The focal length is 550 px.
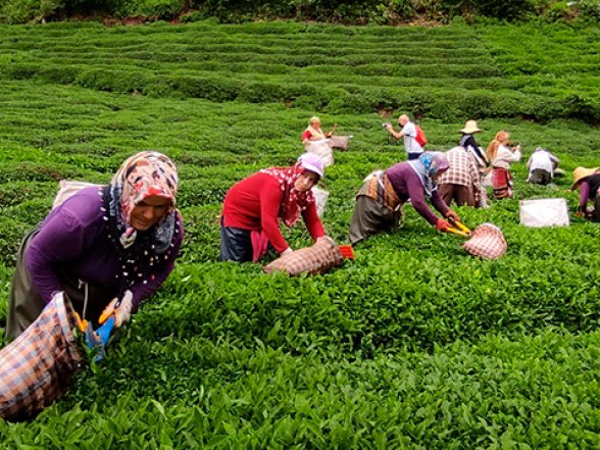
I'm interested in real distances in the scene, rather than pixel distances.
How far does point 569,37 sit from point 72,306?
3267 cm

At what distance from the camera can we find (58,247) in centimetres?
301

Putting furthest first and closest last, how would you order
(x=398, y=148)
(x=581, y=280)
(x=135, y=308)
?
(x=398, y=148)
(x=581, y=280)
(x=135, y=308)

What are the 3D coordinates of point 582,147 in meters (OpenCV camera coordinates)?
(8.29, -2.28, 16.22)

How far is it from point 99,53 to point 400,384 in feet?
96.5

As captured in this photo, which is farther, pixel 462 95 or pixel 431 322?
pixel 462 95

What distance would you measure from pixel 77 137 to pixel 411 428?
1315 cm

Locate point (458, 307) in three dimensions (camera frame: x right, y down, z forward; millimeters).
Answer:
(1386, 722, 4822)

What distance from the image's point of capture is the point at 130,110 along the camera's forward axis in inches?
768

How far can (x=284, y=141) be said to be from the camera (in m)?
15.1

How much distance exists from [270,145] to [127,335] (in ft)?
36.0

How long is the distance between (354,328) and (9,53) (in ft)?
98.7

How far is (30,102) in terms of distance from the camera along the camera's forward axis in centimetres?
1885

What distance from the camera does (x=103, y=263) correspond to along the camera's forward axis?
10.6ft

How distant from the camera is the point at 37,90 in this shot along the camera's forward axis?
2163 centimetres

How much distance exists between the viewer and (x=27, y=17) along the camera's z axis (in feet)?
124

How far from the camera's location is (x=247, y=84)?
23.3 m

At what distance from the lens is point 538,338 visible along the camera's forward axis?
4.39 meters

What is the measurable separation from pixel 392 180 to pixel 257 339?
3323mm

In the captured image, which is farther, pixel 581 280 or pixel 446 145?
pixel 446 145

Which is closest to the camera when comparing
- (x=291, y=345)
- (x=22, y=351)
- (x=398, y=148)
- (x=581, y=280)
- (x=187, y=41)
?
(x=22, y=351)

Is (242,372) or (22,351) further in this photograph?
(242,372)

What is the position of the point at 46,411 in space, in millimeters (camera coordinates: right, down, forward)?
(-1320, 972, 2880)
